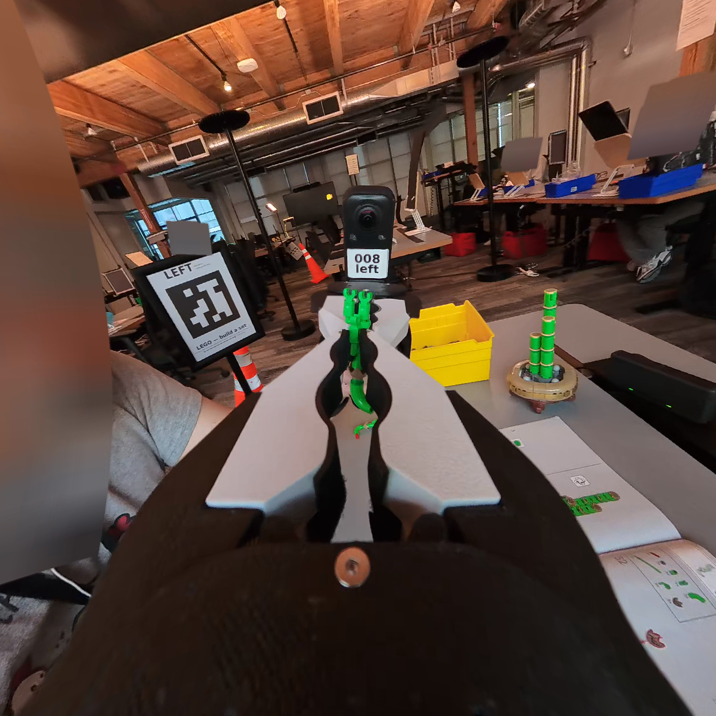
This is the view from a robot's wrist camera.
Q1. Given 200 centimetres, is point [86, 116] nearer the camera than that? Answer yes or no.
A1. no

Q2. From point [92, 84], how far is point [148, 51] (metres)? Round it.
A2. 1.06 metres

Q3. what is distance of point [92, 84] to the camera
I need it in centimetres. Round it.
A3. 424 centimetres

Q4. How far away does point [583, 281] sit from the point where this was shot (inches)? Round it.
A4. 103 inches

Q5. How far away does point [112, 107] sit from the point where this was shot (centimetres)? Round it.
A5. 479 centimetres

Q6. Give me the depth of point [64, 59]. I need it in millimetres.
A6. 2320 millimetres

